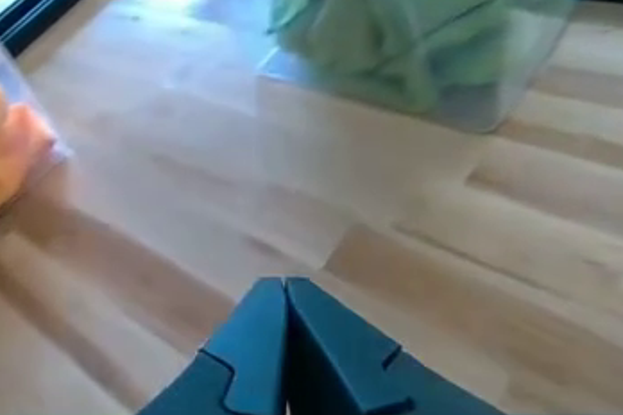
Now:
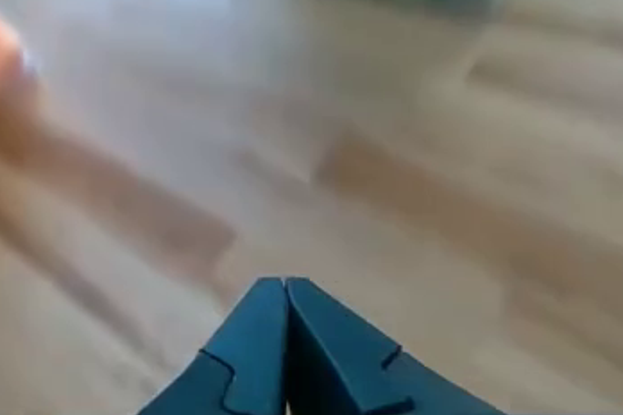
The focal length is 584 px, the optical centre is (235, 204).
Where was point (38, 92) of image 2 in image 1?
[67, 175]
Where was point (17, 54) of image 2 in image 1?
[50, 141]
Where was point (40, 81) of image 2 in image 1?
[69, 167]
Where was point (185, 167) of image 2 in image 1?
[202, 251]
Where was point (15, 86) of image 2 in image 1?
[45, 170]
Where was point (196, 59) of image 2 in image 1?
[217, 153]
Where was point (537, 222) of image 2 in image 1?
[537, 317]
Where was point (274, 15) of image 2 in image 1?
[291, 116]
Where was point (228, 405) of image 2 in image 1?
on the gripper
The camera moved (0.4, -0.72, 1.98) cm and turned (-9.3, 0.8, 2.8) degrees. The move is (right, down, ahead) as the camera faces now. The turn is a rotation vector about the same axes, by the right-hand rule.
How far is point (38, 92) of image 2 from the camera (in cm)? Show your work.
Same point in image 1: (67, 175)
Lens distortion: small
Without the rotation = (67, 175) rotated by (9.3, -0.8, -2.8) degrees = (51, 87)
Parallax in x = 51 − 38 = 13 px
Pixels from centre = 51 − 235 = -184 px
Depth = (focal length × move right − pixels from centre × move ahead) ÷ parallax = (584 × 0.4 − (-184) × 1.98) ÷ 13 = (233.6 − (-364.32)) ÷ 13 = 597.92 ÷ 13 = 46.0 cm
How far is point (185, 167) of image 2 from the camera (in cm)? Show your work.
Same point in image 1: (202, 251)
Lens distortion: small
Without the rotation = (202, 251) rotated by (9.3, -0.8, -2.8) degrees = (194, 158)
Parallax in x = 194 − 185 = 9 px, too small to triangulate
Depth ≈ 36.9 cm
